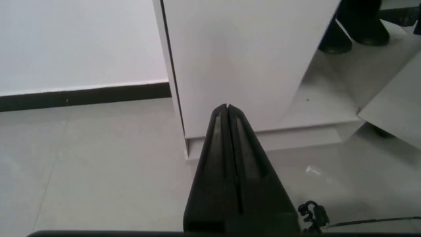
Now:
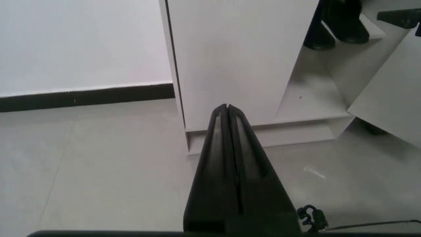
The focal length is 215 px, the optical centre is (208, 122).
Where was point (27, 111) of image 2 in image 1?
[17, 111]
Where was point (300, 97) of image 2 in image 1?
[308, 100]
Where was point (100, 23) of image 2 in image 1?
[90, 18]
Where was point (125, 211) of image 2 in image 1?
[121, 221]
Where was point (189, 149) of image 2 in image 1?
[189, 155]
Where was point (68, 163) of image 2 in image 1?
[61, 168]
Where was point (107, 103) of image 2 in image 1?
[102, 102]
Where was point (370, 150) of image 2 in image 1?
[378, 154]
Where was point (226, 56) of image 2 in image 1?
[230, 63]
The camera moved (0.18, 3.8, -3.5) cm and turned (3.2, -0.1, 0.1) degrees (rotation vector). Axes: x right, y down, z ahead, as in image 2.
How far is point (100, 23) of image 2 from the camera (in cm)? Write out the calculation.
Same point in image 1: (90, 18)
Lens distortion: small
Corrected for the turn = (90, 18) rotated by (-3.2, 0.1, -0.1) degrees = (93, 33)
Disparity in y = 33 − 23 = 10 px
Pixels from centre = 33 − 122 = -89 px
Depth = (focal length × move down − pixels from centre × move ahead) / disparity = (215 × 3.8 − (-89) × (-3.5)) / 10 = (817 − 311.5) / 10 = 505.5 / 10 = 50.5 cm
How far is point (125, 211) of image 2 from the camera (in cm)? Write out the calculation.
Same point in image 1: (121, 221)
Lens distortion: small
Corrected for the turn = (121, 221) rotated by (-3.2, 0.1, -0.1) degrees = (119, 236)
Disparity in y = 236 − 211 = 25 px
Pixels from centre = 236 − 122 = 114 px
Depth = (focal length × move down − pixels from centre × move ahead) / disparity = (215 × 3.8 − 114 × (-3.5)) / 25 = (817 − (-399)) / 25 = 1216 / 25 = 48.6 cm
